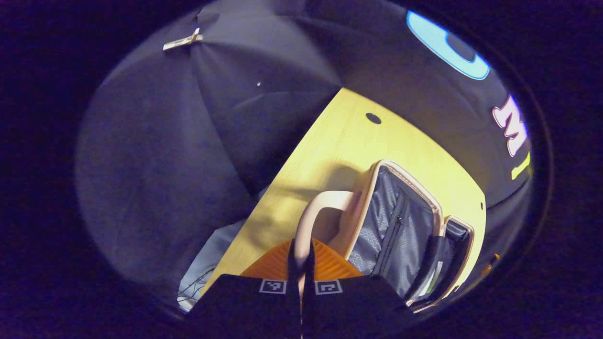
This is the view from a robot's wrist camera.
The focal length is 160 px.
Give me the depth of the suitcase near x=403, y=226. Roughly 21.9 centimetres.
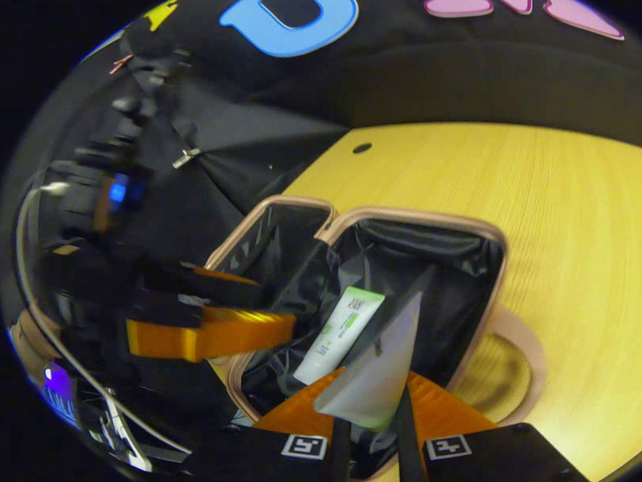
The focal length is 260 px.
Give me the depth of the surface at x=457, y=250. Roughly 24.6 centimetres.
